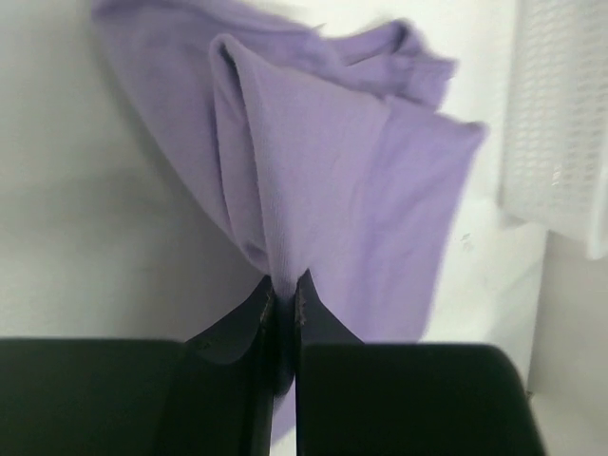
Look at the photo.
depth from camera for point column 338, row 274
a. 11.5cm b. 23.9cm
b
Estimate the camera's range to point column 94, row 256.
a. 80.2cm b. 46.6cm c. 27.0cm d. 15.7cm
d
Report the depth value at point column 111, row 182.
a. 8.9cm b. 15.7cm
b
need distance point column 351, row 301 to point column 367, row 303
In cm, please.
1.9cm.
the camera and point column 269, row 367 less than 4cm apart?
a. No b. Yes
a
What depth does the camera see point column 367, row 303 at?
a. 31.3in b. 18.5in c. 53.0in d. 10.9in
d
